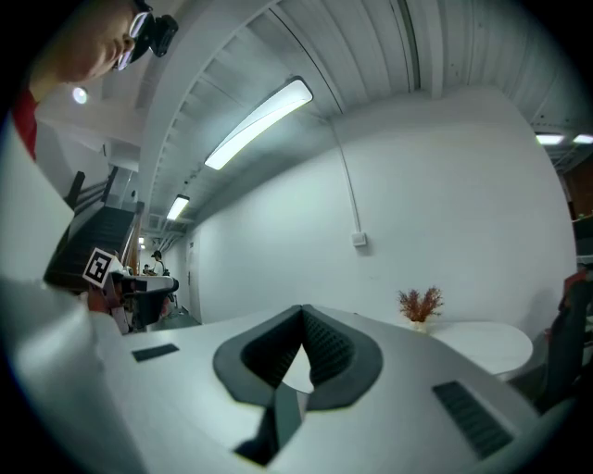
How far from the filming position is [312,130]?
1.392 metres

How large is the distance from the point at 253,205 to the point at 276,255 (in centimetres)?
78.1

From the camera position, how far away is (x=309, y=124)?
1378 mm

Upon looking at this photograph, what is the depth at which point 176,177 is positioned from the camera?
1.866m

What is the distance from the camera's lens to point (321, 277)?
1060 millimetres

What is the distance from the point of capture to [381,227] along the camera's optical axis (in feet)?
2.878

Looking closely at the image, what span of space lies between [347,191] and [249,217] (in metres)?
1.232

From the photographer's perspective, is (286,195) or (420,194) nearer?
(420,194)

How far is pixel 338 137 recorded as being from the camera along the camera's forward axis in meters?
1.178

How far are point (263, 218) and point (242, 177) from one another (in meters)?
1.028

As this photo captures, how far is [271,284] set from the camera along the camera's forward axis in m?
1.338

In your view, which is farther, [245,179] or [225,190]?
[225,190]

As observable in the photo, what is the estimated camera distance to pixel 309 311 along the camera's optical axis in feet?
0.329

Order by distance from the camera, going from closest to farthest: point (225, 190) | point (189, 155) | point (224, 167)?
point (189, 155) < point (224, 167) < point (225, 190)

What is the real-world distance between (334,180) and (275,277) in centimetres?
104.4

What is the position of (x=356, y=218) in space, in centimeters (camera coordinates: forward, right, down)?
(98.4, 41.4, -11.1)

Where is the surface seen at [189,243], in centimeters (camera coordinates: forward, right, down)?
(318.5, -296.8, 24.3)
